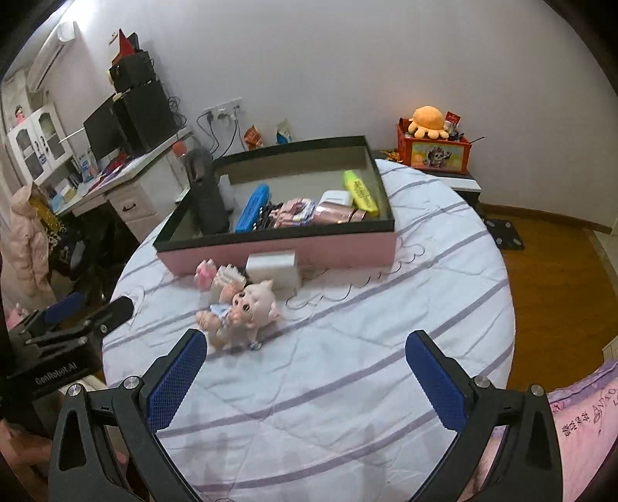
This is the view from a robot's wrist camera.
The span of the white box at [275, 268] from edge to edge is 52 millimeters.
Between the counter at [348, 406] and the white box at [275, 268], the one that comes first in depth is the counter.
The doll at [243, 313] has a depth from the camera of 201 millimeters.
